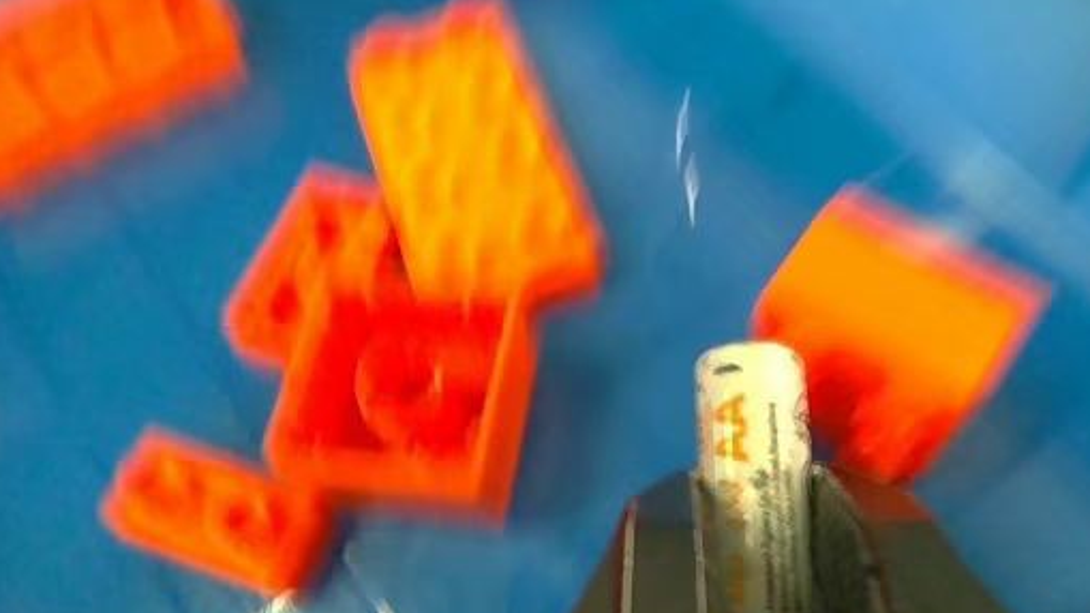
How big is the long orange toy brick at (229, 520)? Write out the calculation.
True span: about 3.7 cm
Opposite edges: (116, 475), (319, 556)
Span in the image = sqrt((319 - 116)^2 + (556 - 475)^2) = 219 px
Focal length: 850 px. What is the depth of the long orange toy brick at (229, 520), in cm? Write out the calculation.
Distance = focal length * true span / span in the image = 850 * 3.7 / 219 = 14.4 cm
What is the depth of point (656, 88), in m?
0.172
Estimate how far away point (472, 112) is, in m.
0.164
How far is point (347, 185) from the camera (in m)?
0.164
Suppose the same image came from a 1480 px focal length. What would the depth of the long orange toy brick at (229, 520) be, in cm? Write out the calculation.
Distance = focal length * true span / span in the image = 1480 * 3.7 / 219 = 25.0 cm
